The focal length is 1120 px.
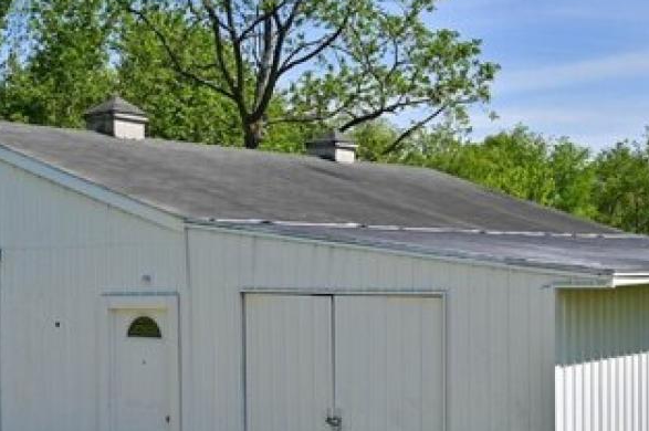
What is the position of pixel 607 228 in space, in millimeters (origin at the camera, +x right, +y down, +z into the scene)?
(5484, 257, 21934)

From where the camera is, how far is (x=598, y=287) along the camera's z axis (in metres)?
8.65

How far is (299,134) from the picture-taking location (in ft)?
112

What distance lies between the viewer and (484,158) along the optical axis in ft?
151

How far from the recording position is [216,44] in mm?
33305

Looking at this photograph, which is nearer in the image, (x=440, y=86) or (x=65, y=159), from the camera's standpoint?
(x=65, y=159)

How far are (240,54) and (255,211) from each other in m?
21.0

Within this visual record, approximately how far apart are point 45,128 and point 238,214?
4.58 m

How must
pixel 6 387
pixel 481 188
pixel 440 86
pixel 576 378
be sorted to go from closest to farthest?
pixel 576 378
pixel 6 387
pixel 481 188
pixel 440 86

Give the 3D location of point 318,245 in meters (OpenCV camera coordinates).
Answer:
(-0.05, 0.28, 10.09)

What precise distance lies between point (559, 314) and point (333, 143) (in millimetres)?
13232

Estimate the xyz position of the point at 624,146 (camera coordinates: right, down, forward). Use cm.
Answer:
(1291, -295, 4905)

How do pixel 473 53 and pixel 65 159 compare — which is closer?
pixel 65 159

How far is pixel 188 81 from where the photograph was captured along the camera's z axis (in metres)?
33.4

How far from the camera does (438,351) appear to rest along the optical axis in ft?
30.7

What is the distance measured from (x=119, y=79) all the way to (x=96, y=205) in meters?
24.2

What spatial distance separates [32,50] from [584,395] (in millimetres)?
29552

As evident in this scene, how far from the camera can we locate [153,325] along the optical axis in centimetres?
1152

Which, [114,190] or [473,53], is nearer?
[114,190]

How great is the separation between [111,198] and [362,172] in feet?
28.0

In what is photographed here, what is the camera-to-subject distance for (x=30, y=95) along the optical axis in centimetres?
3394

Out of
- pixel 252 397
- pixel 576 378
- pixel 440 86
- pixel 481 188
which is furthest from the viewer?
pixel 440 86

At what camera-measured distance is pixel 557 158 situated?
183 feet
